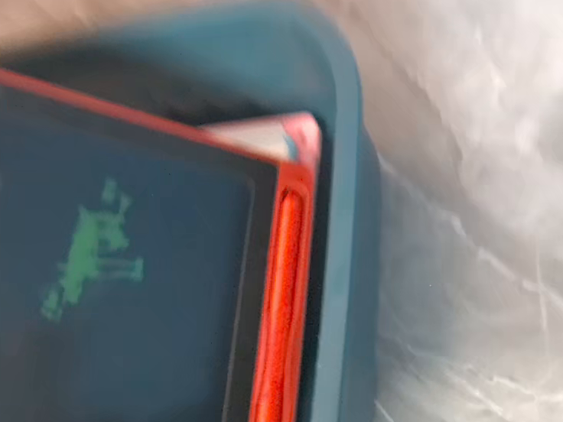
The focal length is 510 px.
- Estimate the real-world distance between the point at (67, 267) and the point at (274, 410). [centimetres]
- Somewhere around 8.3 cm.
- Estimate the real-world distance between the point at (73, 316) and the point at (404, 115). [centimetres]
- Somewhere around 15.3 cm.
- Estimate the real-world distance between the point at (416, 396) and the point at (541, 188). [centimetres]
- Somewhere around 9.2 cm.
- Which is nearer to us in this shot, the point at (67, 267) or the point at (404, 115)?
- The closer one is the point at (67, 267).
